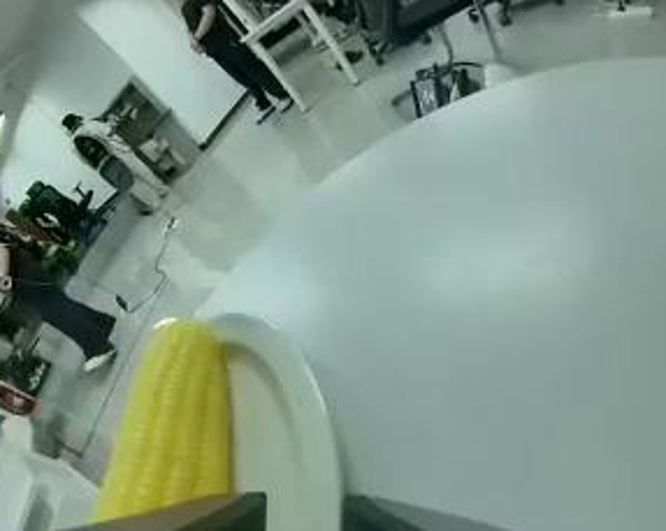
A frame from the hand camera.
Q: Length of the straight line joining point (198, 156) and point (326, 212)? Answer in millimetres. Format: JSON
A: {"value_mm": 4336}
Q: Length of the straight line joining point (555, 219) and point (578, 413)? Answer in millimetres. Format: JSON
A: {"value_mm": 73}
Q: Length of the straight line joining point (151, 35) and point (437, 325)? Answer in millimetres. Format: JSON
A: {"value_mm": 5001}
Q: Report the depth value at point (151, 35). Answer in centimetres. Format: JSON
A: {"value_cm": 364.7}
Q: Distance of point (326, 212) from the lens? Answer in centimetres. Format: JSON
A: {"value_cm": 20.9}
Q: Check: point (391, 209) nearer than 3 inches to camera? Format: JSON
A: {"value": false}
